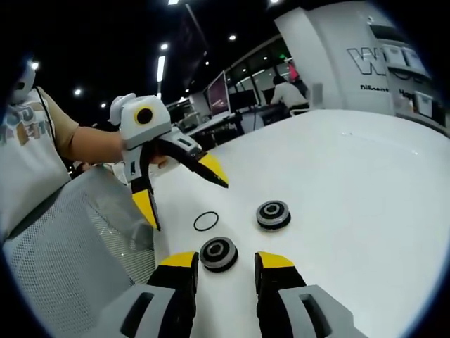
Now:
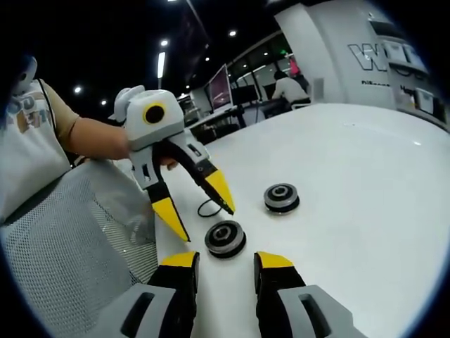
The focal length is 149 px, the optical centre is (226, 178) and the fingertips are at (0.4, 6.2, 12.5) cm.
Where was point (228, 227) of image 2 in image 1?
[220, 243]
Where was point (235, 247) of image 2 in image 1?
[228, 262]
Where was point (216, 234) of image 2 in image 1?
[210, 251]
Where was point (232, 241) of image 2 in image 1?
[225, 256]
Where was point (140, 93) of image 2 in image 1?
[132, 99]
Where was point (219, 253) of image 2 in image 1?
[213, 268]
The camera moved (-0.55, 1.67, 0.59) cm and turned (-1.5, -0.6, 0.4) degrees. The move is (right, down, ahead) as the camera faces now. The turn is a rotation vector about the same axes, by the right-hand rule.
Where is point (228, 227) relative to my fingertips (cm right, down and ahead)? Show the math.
Match in image 1: (220, 243)
Lens distortion: too large to triangulate
Depth ≈ 15.0 cm
Right of the camera = (x − centre x) × depth ÷ focal length = (228 − 226) × 15.0 ÷ 149 = 0.2 cm
Down from the camera = (y − centre y) × depth ÷ focal length = (227 − 178) × 15.0 ÷ 149 = 4.9 cm
Offset = (right, down, depth) − fingertips = (0.2, 4.9, 15.0) − (0.4, 6.2, 12.5) = (-0.2, -1.3, 2.5) cm
Is that point where the fingertips would close? no
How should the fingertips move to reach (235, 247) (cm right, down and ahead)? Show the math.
Match in image 1: (228, 262)
Lens distortion: too large to triangulate
Depth ≈ 13.0 cm
Right of the camera ≈ 0.8 cm
Down from the camera ≈ 6.5 cm
Offset = (right, down, depth) − fingertips = (0.8, 6.5, 13.0) − (0.4, 6.2, 12.5) = (0.4, 0.3, 0.5) cm
Is that point where the fingertips would close? yes
